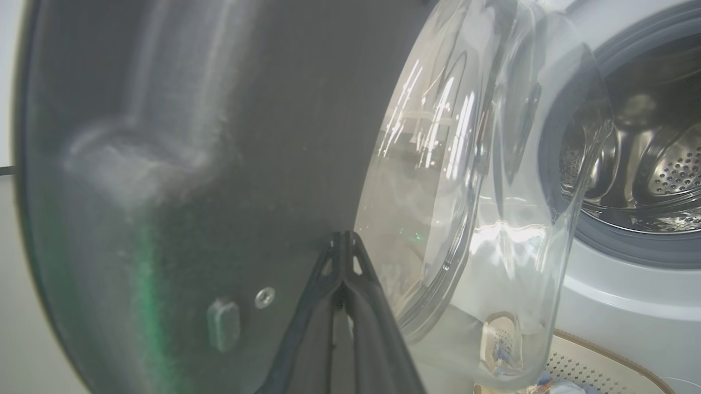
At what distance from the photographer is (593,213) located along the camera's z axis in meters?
0.391

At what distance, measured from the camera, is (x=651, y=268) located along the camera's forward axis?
0.364 metres

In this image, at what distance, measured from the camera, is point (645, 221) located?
14.24 inches

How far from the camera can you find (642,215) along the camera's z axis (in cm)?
36.3

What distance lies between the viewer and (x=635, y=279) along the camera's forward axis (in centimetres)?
37.9

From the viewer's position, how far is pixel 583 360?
1.433 ft

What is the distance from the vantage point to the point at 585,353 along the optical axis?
0.432 meters

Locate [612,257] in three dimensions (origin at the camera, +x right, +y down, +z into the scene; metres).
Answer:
(0.389, 0.098, 0.391)

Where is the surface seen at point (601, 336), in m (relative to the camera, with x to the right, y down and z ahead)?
(0.414, 0.239, 0.429)

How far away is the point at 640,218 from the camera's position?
36.5cm

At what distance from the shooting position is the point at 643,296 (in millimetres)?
377
